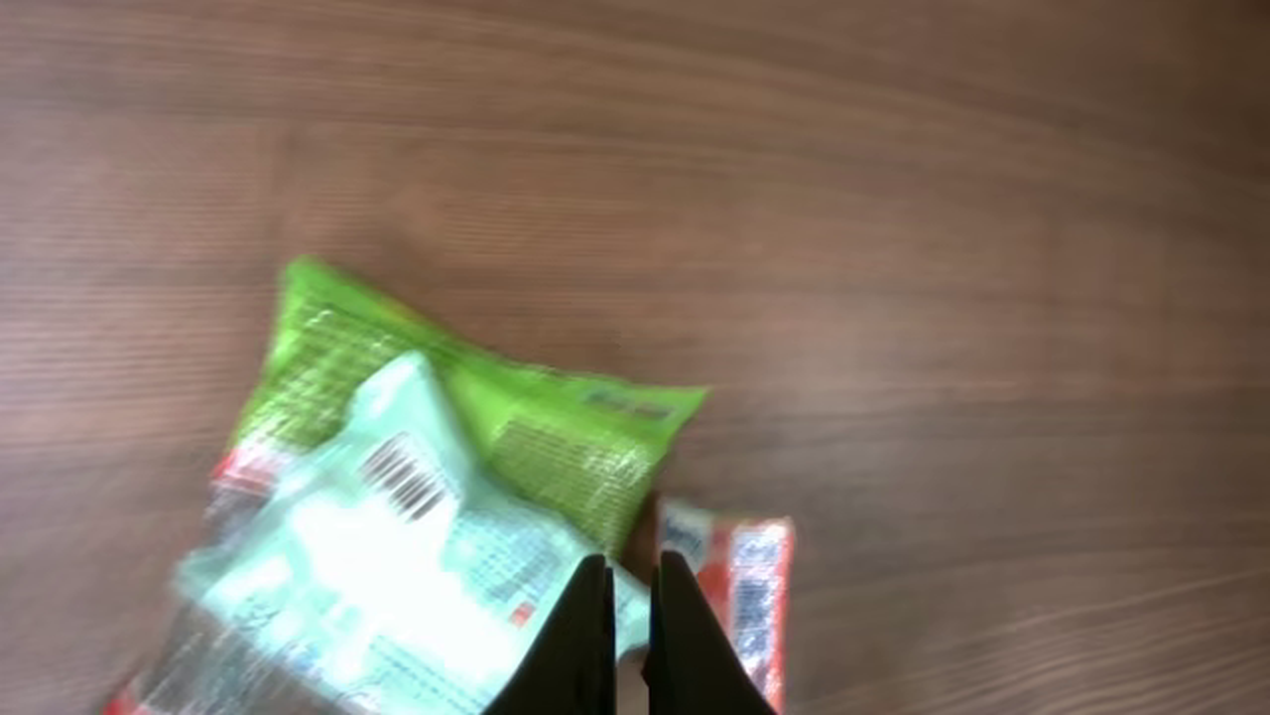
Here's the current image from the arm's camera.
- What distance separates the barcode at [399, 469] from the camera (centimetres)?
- approx. 19.3cm
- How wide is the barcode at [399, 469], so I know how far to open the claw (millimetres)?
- approx. 15mm
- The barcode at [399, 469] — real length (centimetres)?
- approx. 2.5cm
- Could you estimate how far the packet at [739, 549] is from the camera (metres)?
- approx. 0.210m
